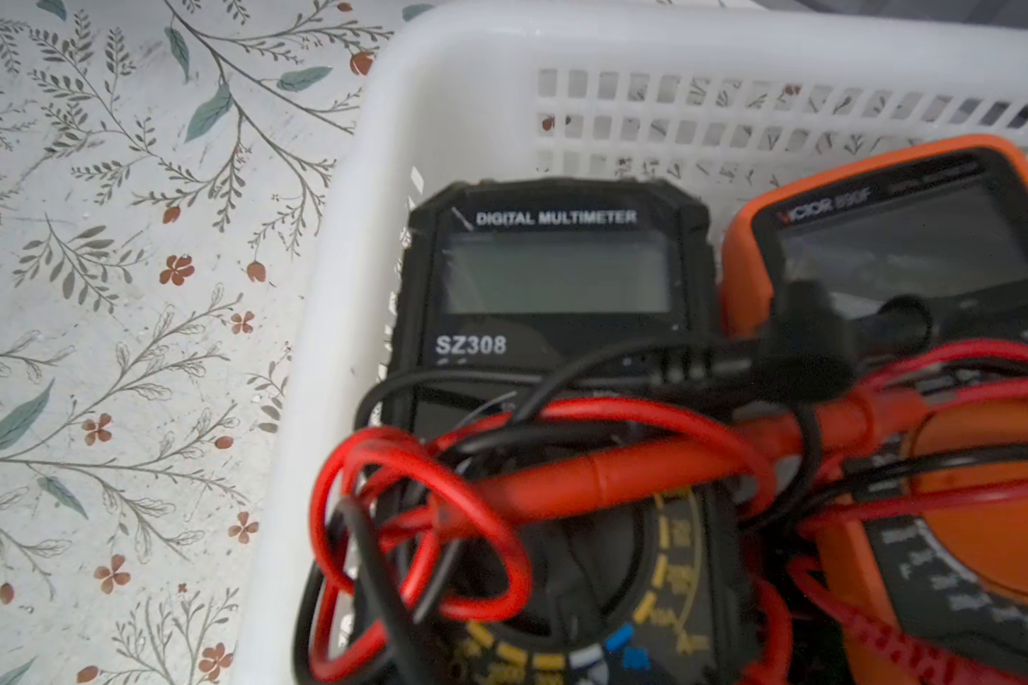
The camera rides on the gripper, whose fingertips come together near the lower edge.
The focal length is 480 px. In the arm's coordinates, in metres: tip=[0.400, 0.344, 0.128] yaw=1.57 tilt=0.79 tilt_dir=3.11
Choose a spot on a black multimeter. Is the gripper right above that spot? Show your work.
Black multimeter: pixel (559, 286)
Going straight down, the gripper lands at: (559, 682)
Gap right in the picture ≈ -0.001 m
Gap up in the picture ≈ 0.080 m
Picture right, in the arm's axes = (cos(yaw), sin(yaw)) = (cos(1.57), sin(1.57)) = (0.001, 1.000)
Picture up, in the arm's axes = (-sin(yaw), cos(yaw)) = (-1.000, 0.001)
Move = gap right × picture right + gap up × picture up = -0.001 × (0.001, 1.000) + 0.080 × (-1.000, 0.001) = (-0.080, -0.001) m
Target = tip + move = (0.400, 0.344) + (-0.080, -0.001) = (0.320, 0.343) m
Length of the move = √((-0.080)² + (-0.001)²) = 0.080 m
Lined up (within 0.02 m)? 0.080 ≥ 0.02, so no
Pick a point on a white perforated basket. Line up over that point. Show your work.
White perforated basket: pixel (336, 286)
Going straight down, the gripper lands at: (559, 682)
Gap right in the picture ≈ -0.063 m
Gap up in the picture ≈ 0.089 m
Picture right, in the arm's axes = (cos(yaw), sin(yaw)) = (cos(1.57), sin(1.57)) = (0.001, 1.000)
Picture up, in the arm's axes = (-sin(yaw), cos(yaw)) = (-1.000, 0.001)
Move = gap right × picture right + gap up × picture up = -0.063 × (0.001, 1.000) + 0.089 × (-1.000, 0.001) = (-0.089, -0.063) m
Target = tip + move = (0.400, 0.344) + (-0.089, -0.063) = (0.311, 0.281) m
Length of the move = √((-0.089)² + (-0.063)²) = 0.109 m
Lined up before moving (within 0.02 m)? 0.109 ≥ 0.02, so no
